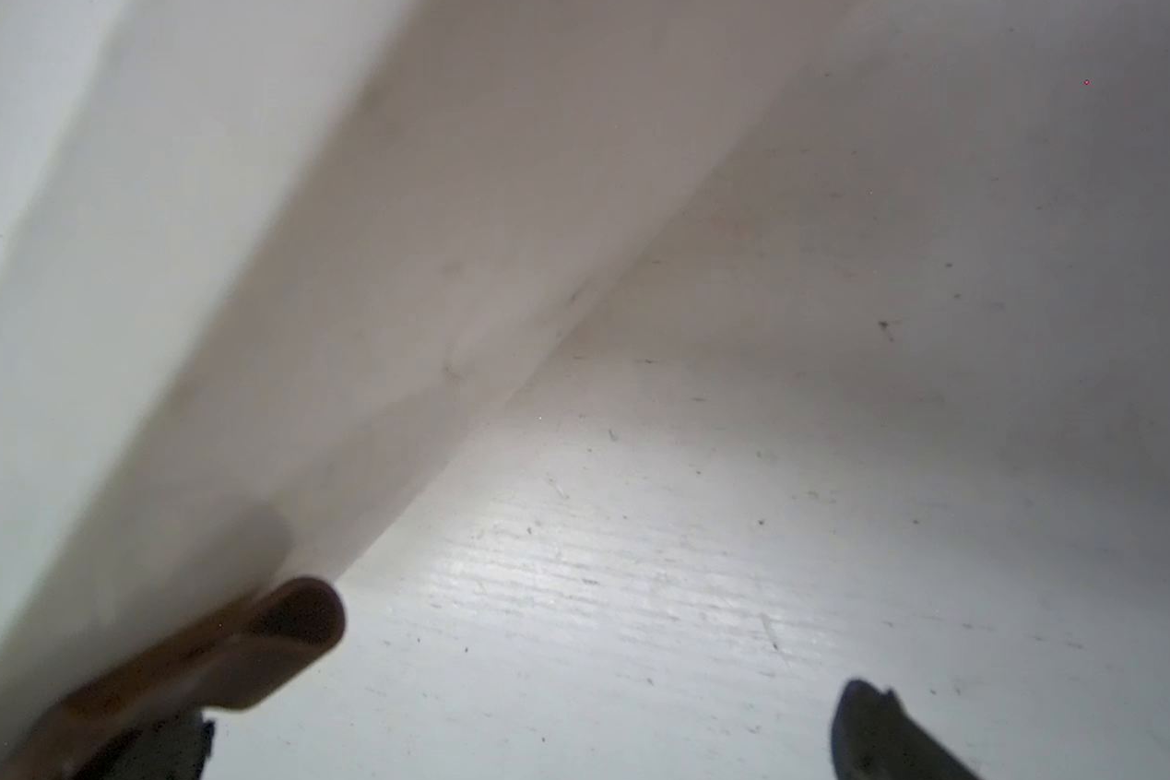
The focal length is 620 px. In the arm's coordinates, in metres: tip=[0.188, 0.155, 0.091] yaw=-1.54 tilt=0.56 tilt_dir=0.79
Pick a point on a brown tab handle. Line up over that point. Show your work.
Brown tab handle: at (187, 667)
Going straight down, the gripper lands at: (636, 537)
Offset right in the image ≈ -0.036 m
Offset up in the image ≈ 0.012 m, after correcting for the viewing angle (in raw pixels, the point is below the landing spot)
Image right, in the arm's axes = (cos(yaw), sin(yaw)) = (cos(-1.54), sin(-1.54)) = (0.031, -1.000)
Image up, in the arm's axes = (-sin(yaw), cos(yaw)) = (1.000, 0.031)
Move = offset right * image right + offset up * image up = -0.036 * (0.031, -1.000) + 0.012 * (1.000, 0.031) = (0.011, 0.036) m
Target = tip + move = (0.188, 0.155) + (0.011, 0.036) = (0.199, 0.191) m
Distance to move = sqrt(0.011^2 + 0.036^2) = 0.038 m
Lined up before the move (within 0.02 m)? 0.038 >= 0.02, so no
